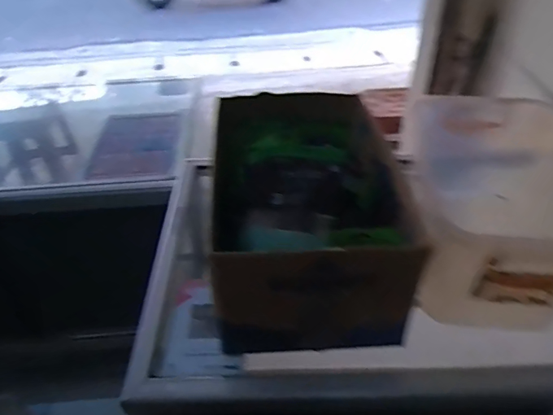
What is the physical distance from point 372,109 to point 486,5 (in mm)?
571

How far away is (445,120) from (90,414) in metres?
1.243

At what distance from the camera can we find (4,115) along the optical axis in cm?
220.0

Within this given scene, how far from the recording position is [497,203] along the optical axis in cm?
79.8

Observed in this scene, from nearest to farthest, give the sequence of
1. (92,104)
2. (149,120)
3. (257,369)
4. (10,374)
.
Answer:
(257,369) < (149,120) < (10,374) < (92,104)

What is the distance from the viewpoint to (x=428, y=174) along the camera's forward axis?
0.799 m

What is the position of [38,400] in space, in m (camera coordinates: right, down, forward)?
(-0.662, 0.537, 1.271)

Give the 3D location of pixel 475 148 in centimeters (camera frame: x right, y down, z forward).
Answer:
(33.5, -9.9, 76.9)

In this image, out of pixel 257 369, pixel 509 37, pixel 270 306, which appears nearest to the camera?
pixel 270 306

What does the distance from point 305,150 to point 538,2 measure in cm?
106.0

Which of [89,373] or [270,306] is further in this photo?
[89,373]

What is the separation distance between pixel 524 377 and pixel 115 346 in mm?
1044

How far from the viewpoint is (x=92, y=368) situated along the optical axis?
1286mm

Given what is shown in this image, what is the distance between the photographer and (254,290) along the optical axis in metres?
0.511

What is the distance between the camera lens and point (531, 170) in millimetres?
761

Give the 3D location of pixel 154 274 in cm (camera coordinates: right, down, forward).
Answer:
(-18.3, 10.0, 68.4)

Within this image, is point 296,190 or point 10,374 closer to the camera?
point 296,190

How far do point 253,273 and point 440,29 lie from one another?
1.227 metres

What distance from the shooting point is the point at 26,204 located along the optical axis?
0.925 metres

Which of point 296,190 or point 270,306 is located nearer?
point 270,306

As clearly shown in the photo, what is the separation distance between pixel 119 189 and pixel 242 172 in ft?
1.388

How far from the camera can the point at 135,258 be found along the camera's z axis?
111.6 cm

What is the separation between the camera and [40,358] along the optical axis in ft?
4.081
